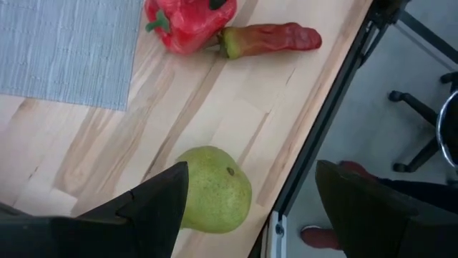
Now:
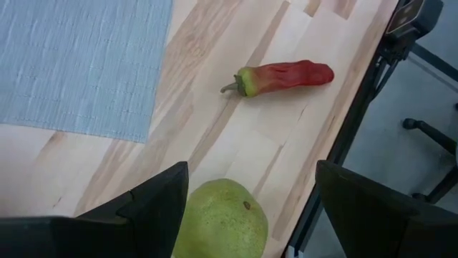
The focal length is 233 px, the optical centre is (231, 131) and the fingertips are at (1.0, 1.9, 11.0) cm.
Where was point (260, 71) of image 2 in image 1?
[245, 32]
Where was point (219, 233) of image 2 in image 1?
[201, 198]
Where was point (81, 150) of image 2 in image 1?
[55, 118]
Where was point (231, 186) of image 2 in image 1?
[215, 153]
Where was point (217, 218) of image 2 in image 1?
[200, 183]
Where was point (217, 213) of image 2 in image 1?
[199, 178]
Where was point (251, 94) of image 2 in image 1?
[234, 56]
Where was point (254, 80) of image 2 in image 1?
[237, 41]
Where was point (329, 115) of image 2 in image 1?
[316, 81]
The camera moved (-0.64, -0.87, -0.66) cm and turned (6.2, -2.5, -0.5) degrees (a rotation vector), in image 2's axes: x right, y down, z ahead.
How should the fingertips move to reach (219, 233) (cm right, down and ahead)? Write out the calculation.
In image 1: (201, 198)
Lens distortion: small
Without the rotation = (201, 198) rotated by (-6.2, 2.5, 0.5) degrees = (210, 226)
Disparity in x = 210 − 219 = -9 px, too small to triangulate
Depth by eye ≈ 18.8 cm
Right of the camera = (x − centre x) × depth / focal length = (219 − 231) × 18.8 / 233 = -1.0 cm
Down from the camera = (y − centre y) × depth / focal length = (233 − 131) × 18.8 / 233 = 8.2 cm
From the fingertips = (right, down, depth) − fingertips = (-1.0, 8.2, 18.8) − (1.0, 1.9, 11.0) = (-2.0, 6.3, 7.8) cm
If I closed now, would that point be between the fingertips? no
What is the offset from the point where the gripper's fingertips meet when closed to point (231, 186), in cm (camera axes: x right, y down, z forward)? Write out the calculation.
In image 1: (215, 153)
Lens distortion: small
Without the rotation = (215, 153) rotated by (-6.2, 2.5, 0.5) degrees = (225, 179)
Disparity in y = 179 − 186 = -7 px, too small to triangulate
Depth by eye ≈ 21.8 cm
Right of the camera = (x − centre x) × depth / focal length = (231 − 231) × 21.8 / 233 = 0.0 cm
Down from the camera = (y − centre y) × depth / focal length = (186 − 131) × 21.8 / 233 = 5.1 cm
From the fingertips = (right, down, depth) − fingertips = (0.0, 5.1, 21.8) − (1.0, 1.9, 11.0) = (-1.0, 3.2, 10.8) cm
If I closed now, would that point be between the fingertips? no
